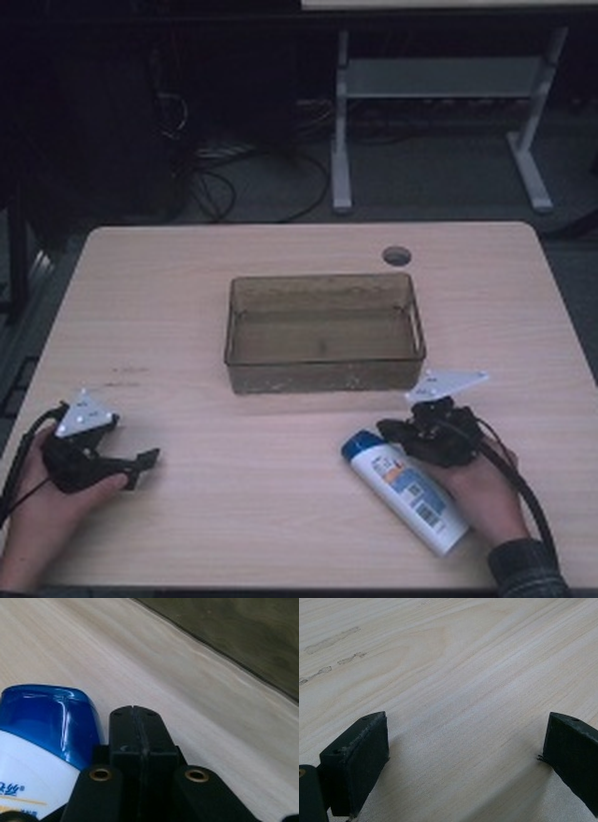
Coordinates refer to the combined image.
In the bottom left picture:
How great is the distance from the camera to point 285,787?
0.411 ft

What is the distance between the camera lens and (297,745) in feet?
0.441

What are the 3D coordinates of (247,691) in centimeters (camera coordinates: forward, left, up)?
(14.7, -4.7, 0.9)

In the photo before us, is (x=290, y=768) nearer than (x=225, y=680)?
Yes

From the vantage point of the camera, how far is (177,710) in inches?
5.56

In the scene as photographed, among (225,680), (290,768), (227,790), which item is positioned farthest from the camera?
(225,680)

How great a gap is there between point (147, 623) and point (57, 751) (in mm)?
105

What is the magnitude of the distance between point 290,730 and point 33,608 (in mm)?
163

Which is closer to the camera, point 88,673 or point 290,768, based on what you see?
point 290,768

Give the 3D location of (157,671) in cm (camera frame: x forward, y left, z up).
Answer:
(15.3, -0.4, 2.1)

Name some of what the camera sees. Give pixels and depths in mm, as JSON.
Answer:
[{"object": "white bottle", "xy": [25, 773], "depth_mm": 88}]

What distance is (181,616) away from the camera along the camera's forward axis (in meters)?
0.158

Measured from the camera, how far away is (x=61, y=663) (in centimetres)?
15.4

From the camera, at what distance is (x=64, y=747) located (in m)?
0.094

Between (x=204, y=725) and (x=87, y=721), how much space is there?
0.068 meters

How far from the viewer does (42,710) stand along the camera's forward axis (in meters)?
0.100

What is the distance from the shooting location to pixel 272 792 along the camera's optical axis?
12.4cm

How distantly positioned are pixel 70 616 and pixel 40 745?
10.7 centimetres
